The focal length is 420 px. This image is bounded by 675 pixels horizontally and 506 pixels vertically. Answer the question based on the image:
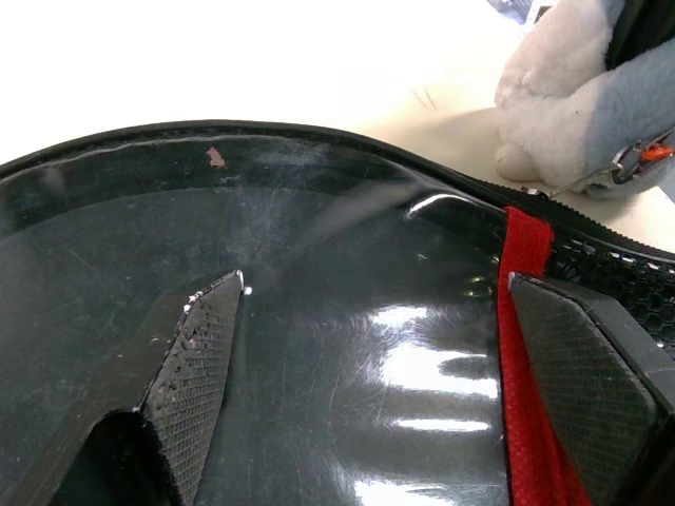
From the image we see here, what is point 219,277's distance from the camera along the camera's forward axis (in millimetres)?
95

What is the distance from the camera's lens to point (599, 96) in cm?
12.5

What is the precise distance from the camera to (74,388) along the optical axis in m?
0.089

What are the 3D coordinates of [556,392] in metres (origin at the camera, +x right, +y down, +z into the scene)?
(0.042, 0.026, 0.079)

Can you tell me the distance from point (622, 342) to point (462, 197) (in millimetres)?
61

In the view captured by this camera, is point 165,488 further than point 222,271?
No

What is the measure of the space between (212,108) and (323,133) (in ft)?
0.204

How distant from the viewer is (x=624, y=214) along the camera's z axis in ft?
0.471

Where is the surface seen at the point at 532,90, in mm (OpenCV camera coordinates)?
(69, -59, 145)

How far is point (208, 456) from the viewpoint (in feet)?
0.278

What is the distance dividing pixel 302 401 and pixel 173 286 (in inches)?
1.74

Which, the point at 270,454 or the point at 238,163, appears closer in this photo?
the point at 270,454

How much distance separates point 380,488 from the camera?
3.30 inches

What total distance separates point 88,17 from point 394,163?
0.580 ft

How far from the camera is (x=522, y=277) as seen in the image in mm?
98

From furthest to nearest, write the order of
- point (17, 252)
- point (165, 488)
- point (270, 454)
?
point (17, 252)
point (270, 454)
point (165, 488)

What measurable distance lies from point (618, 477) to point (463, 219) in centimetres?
6.8

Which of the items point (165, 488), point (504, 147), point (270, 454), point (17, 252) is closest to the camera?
point (165, 488)

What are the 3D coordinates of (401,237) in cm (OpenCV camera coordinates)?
(1.8, -0.5, 11.8)

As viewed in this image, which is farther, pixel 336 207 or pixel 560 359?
pixel 336 207

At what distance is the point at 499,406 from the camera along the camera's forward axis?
0.308 feet

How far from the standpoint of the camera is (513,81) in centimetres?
15.3

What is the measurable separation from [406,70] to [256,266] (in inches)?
5.26
